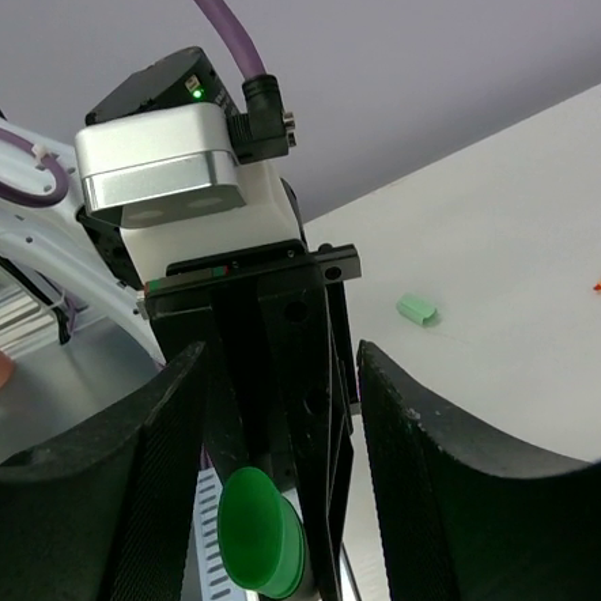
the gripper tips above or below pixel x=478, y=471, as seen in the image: above
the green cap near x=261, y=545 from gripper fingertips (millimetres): 49
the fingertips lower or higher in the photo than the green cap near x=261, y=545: higher
